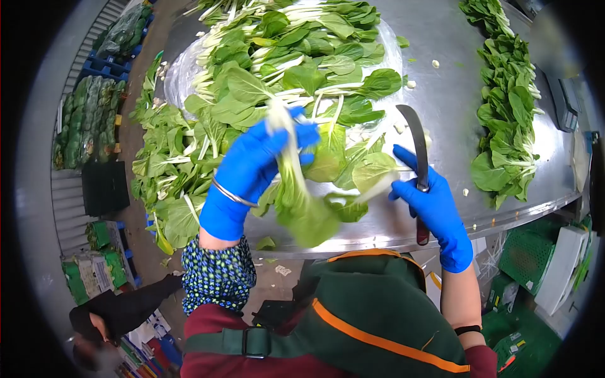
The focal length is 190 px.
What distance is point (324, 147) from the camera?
1.356ft

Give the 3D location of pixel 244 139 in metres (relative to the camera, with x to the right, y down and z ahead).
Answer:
(-0.072, -0.052, 0.201)

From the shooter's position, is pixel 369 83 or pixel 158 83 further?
pixel 158 83

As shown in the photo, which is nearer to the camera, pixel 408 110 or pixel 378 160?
pixel 408 110

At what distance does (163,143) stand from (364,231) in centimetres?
63.5

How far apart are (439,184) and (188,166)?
0.566m

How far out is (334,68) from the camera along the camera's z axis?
410 millimetres

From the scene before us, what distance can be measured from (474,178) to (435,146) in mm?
151

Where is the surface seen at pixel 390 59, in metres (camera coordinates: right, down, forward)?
(0.197, -0.312, 0.365)

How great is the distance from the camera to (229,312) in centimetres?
21.6

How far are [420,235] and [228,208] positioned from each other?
29.2cm

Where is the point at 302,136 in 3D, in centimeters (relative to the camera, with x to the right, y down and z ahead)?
(-0.8, -5.6, 20.9)

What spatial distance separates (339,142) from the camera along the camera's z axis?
0.398 metres

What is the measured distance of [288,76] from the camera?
38.2 centimetres

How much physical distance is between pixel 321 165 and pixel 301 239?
188 mm

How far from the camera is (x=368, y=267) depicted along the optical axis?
355mm

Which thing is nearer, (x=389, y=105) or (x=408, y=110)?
(x=408, y=110)

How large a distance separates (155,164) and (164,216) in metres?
0.210

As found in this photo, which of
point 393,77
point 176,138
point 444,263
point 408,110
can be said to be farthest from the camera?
point 176,138

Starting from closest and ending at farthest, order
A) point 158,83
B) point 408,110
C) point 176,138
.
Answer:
point 408,110 < point 176,138 < point 158,83

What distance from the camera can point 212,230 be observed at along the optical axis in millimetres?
209

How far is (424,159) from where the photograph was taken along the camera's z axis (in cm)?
20.0

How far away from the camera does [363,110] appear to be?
414mm
